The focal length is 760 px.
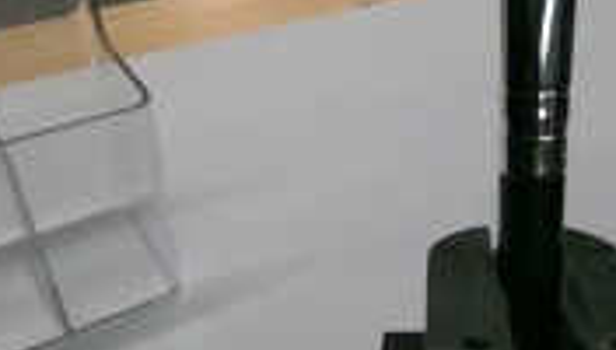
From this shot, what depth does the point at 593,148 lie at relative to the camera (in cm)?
37.1

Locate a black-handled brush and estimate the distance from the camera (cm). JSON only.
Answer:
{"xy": [533, 40], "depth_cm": 7.0}

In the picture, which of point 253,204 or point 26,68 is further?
point 253,204

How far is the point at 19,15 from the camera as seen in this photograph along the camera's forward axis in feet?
0.880

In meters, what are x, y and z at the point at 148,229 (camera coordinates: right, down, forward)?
(-0.053, 0.019, 0.271)

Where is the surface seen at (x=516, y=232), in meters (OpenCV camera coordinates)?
(0.021, 0.006, 0.074)

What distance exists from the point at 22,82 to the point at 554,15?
23.6 cm

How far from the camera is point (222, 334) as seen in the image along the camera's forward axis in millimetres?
282

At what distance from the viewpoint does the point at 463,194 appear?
344mm

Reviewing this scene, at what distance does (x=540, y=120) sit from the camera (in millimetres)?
71

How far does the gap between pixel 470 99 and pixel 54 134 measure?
0.765ft

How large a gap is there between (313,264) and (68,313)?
0.300 ft

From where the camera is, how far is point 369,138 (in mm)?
376

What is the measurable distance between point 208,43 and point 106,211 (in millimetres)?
201

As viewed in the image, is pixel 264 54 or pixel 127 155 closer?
pixel 127 155

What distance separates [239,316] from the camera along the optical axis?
0.947ft

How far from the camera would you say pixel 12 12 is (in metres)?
0.267

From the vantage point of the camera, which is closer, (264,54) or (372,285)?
(372,285)
